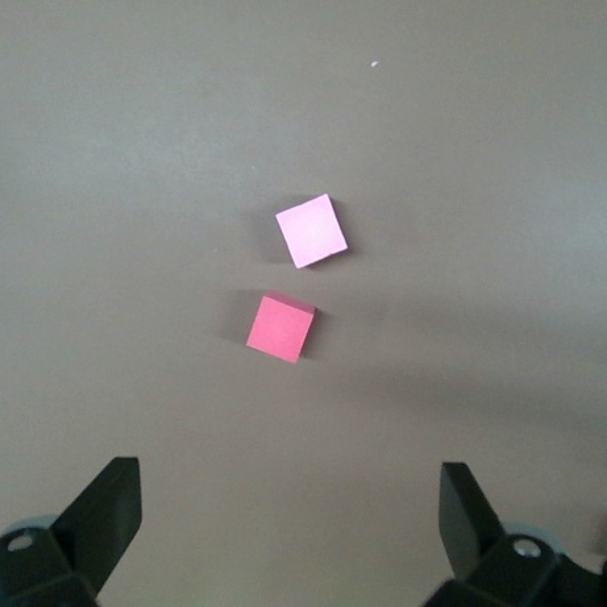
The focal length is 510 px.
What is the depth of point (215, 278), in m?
0.618
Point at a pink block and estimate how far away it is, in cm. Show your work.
Location: (311, 228)
Endpoints: (301, 204), (323, 258)
Size in pixels = √((323 − 301)² + (258 − 204)²) = 58 px
Physical size ≈ 6.2 cm
Depth = focal length × physical size / size in pixels = 510 × 6.2 / 58 = 54.5 cm
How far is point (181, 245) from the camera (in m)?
0.613
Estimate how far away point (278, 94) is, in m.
0.587
